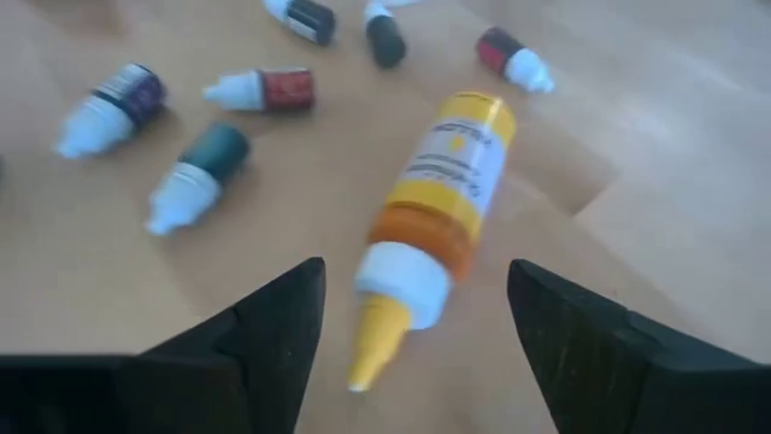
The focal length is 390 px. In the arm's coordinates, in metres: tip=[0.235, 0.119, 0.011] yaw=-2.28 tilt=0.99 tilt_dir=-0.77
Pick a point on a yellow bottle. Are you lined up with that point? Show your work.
Yellow bottle: pixel (448, 181)
Going straight down, the gripper lands at: (420, 289)
Error right in the picture ≈ 0.011 m
Error up in the picture ≈ 0.039 m
Picture right, in the arm's axes = (cos(yaw), sin(yaw)) = (cos(-2.28), sin(-2.28)) = (-0.651, -0.759)
Picture up, in the arm's axes = (-sin(yaw), cos(yaw)) = (0.759, -0.651)
Move = error right × picture right + error up × picture up = 0.011 × (-0.651, -0.759) + 0.039 × (0.759, -0.651) = (0.022, -0.034) m
New position = tip + move = (0.235, 0.119) + (0.022, -0.034) = (0.257, 0.085) m
Distance to move = √(0.022² + (-0.034)²) = 0.040 m
Lined up (within 0.02 m)? 0.040 ≥ 0.02, so no
